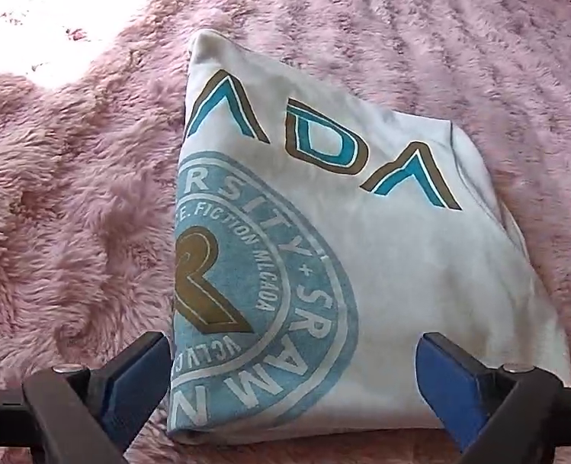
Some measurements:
What is the direct line distance between point (566, 60) and the folded white shirt seen at (366, 232)? 0.727 m
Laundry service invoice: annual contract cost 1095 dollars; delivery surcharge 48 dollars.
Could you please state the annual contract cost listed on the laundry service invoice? The annual contract cost is 1095 dollars.
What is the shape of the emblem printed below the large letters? Circular, partly hidden by a fold.
Point (389, 378) or the folded white shirt seen at (366, 232): which one is farther away from the camera? the folded white shirt seen at (366, 232)
From the camera's viewpoint, is point (566, 60) closer in than point (32, 17)? Yes or no? no
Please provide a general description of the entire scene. A folded white garment or cloth with blue and brown printed lettering and an emblem lies on a fluffy pink surface. Two dark gripper fingers with blue inner surfaces extend into view from the lower left and lower right. Bright light falls on the upper left corner of the surface.
What distance separates point (23, 125) from the camera? 0.380 m
